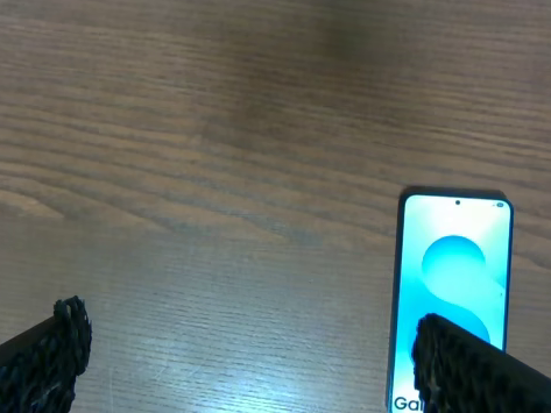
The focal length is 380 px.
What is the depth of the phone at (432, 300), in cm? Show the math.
Real size ≈ 7.7 cm
Endpoints: (392, 298), (507, 305)
Size in the image = √((507 - 392)² + (305 - 298)²) = 115 px
Depth = focal length · real size / size in the image = 380 · 7.7 / 115 = 25.4 cm
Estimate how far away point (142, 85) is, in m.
0.272
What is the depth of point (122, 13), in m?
0.273
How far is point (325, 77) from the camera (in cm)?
26.9
